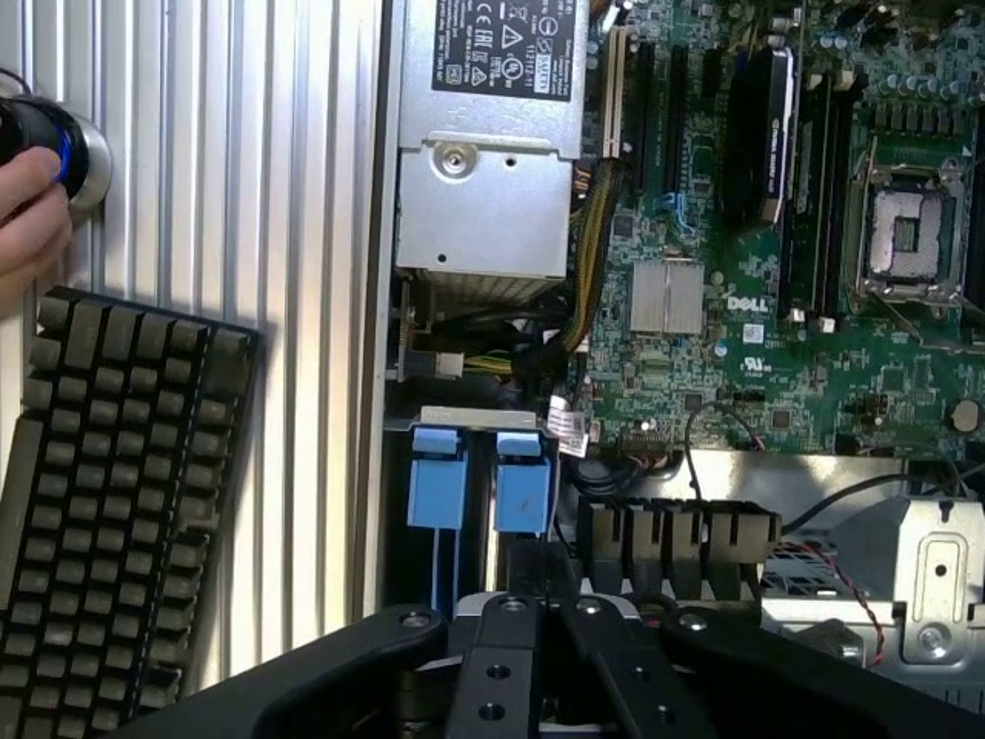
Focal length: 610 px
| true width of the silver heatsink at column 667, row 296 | 4.4 cm |
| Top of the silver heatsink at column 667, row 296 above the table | 2.4 cm |
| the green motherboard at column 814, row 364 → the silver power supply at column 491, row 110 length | 28.1 cm |
